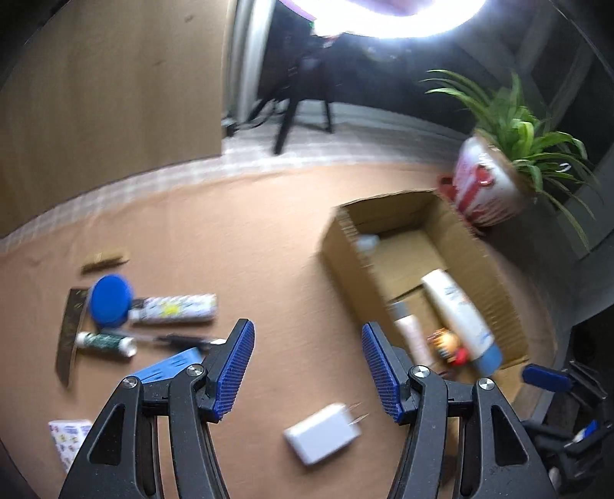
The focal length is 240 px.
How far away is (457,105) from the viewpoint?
0.553m

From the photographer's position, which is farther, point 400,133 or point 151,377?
point 400,133

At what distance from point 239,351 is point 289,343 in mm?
112

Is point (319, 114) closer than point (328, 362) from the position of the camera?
No

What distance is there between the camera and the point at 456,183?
1.133 ft

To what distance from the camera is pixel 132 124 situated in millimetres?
200

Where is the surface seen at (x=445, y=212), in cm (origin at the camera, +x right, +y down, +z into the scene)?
(17.8, -6.4, 26.7)

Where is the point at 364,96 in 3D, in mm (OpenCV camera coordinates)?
(133, -398, 458)

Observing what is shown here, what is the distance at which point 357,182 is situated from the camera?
336 millimetres

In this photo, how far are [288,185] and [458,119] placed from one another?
0.770 meters

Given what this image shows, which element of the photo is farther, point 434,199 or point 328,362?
point 434,199

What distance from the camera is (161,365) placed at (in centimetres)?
15.4

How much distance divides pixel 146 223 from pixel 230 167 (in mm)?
139

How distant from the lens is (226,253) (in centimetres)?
22.8

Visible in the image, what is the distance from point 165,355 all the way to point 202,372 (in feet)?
0.434

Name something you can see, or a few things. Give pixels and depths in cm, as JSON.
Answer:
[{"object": "white charger", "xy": [324, 431], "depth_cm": 14.5}]

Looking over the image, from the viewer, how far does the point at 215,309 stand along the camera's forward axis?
0.193 m

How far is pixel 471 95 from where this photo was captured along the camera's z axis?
0.770ft
